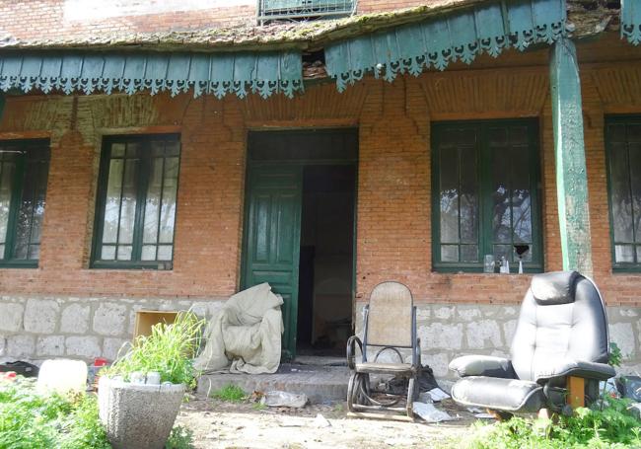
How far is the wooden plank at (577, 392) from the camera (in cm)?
327.7
